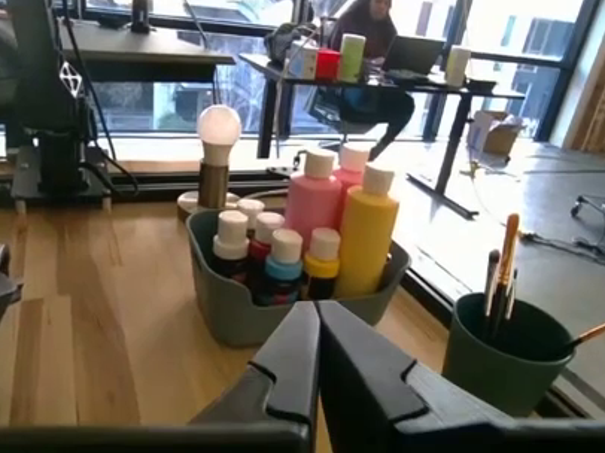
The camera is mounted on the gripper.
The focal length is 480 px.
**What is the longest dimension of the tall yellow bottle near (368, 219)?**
125 millimetres

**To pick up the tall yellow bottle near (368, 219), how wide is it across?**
47 millimetres

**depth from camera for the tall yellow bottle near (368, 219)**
432 millimetres

